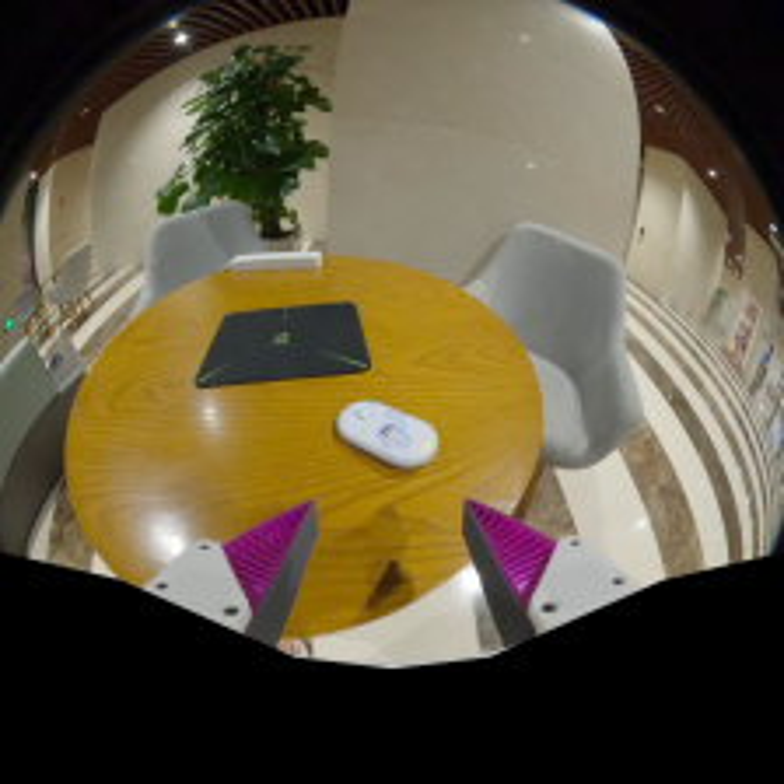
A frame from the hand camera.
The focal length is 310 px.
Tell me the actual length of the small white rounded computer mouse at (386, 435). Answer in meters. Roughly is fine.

0.11 m.

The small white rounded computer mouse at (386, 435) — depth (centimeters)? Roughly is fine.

30 cm.

